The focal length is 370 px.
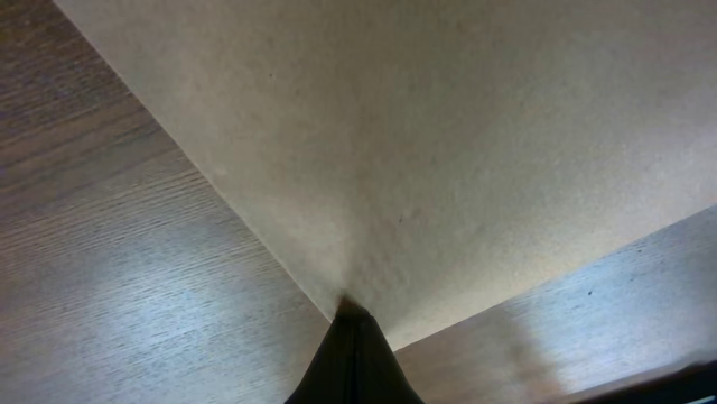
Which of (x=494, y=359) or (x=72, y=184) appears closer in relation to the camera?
(x=72, y=184)

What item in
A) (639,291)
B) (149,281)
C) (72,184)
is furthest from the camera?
(639,291)

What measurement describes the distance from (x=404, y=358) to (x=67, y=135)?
0.770 ft

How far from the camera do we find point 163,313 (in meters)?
0.212

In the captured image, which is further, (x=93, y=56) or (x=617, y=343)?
(x=617, y=343)

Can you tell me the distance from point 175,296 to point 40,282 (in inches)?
2.66

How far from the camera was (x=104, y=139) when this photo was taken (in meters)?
0.162

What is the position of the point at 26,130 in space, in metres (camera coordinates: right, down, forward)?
(-0.145, -0.031, 0.156)

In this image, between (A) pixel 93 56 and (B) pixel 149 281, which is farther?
(B) pixel 149 281

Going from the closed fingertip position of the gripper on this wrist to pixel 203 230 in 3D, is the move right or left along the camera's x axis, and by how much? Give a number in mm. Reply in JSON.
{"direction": "left", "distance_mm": 81}

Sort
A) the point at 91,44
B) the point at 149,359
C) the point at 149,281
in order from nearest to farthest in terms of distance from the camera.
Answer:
the point at 91,44
the point at 149,281
the point at 149,359

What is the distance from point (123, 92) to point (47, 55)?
2.9cm

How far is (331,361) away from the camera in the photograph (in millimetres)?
68

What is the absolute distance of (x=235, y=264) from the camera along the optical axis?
0.202 m

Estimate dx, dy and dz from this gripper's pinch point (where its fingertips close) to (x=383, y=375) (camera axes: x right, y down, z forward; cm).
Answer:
(0.5, -0.4, -3.2)

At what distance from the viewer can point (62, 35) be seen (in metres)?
0.141

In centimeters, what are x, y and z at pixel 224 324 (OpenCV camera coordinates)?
(-8.3, 7.4, 22.2)

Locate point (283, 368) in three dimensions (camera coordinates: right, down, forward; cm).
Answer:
(-5.2, 11.3, 24.7)

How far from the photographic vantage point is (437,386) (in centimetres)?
27.7

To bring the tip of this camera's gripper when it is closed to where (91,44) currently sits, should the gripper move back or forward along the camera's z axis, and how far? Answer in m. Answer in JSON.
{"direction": "forward", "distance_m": 0.049}

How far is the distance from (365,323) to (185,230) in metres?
0.138

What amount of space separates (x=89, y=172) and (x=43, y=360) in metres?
0.138

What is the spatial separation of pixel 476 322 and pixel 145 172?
219mm

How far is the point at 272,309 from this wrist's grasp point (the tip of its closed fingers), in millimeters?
139

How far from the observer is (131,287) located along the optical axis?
0.659 feet

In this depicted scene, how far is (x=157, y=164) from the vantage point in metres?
0.170

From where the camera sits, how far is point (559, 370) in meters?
0.287
